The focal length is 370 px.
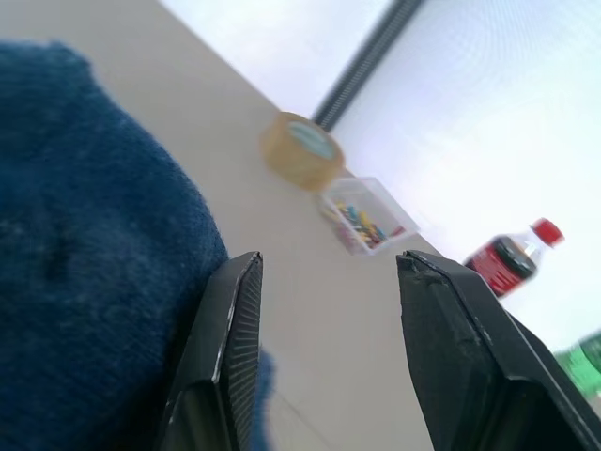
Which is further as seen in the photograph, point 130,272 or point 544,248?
point 544,248

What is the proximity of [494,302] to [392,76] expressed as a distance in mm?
699

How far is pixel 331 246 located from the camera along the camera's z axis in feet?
1.381

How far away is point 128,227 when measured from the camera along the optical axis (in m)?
0.069

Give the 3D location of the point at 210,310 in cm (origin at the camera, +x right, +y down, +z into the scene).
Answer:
(-1.6, 1.5, 6.8)

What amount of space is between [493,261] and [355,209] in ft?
0.567

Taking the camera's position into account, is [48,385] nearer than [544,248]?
Yes

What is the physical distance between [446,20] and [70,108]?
2.290 ft

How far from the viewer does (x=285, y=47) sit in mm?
748

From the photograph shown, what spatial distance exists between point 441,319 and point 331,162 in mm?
416

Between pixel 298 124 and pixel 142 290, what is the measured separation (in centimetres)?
45.3

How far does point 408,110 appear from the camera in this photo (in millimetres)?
692

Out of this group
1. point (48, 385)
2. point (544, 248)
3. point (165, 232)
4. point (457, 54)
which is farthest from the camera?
point (457, 54)

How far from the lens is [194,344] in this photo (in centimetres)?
6.2

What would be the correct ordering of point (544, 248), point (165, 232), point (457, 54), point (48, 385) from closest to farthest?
point (48, 385) < point (165, 232) < point (544, 248) < point (457, 54)

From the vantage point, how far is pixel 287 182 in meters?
0.466

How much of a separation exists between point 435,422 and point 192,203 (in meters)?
0.067

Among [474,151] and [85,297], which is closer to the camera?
[85,297]

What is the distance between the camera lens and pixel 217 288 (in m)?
0.074

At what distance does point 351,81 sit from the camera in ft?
2.312

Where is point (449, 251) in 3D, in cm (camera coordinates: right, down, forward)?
(30.0, 4.9, 73.2)

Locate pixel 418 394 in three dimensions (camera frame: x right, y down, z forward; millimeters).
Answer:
(26, 36, 80)

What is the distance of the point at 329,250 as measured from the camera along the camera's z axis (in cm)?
41.3
